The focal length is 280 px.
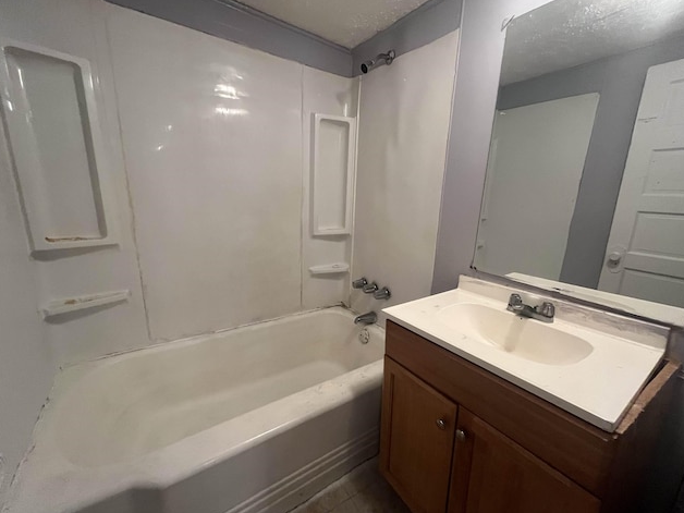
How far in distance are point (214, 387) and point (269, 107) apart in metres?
1.58

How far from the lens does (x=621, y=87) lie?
2.72 ft

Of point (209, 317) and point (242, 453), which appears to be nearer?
point (242, 453)

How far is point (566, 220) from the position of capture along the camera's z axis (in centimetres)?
96

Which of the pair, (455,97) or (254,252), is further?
(254,252)

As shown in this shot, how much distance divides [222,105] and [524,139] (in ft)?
4.48

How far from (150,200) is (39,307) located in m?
0.59

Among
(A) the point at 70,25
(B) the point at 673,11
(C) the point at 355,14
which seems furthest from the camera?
(C) the point at 355,14

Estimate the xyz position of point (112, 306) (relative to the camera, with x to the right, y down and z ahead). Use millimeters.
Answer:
(-1069, 233, 1287)

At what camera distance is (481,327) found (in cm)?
108

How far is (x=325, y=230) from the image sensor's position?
71.8 inches

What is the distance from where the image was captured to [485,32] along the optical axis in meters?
1.09

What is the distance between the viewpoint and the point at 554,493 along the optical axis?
0.59m

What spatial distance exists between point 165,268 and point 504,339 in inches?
61.0

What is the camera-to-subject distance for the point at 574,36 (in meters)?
0.91

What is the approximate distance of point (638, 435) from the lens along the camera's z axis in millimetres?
614

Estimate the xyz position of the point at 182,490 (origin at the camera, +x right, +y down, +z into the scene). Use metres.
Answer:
(-0.47, 0.69, 0.81)

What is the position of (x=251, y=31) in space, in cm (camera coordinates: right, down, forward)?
(-46, -113, 139)

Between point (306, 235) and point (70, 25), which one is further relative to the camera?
point (306, 235)

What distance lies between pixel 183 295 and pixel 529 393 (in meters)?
1.51

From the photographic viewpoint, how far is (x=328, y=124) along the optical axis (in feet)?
5.63

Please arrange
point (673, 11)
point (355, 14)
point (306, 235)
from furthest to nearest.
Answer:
point (306, 235) → point (355, 14) → point (673, 11)

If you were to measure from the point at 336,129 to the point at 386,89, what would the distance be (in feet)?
1.23
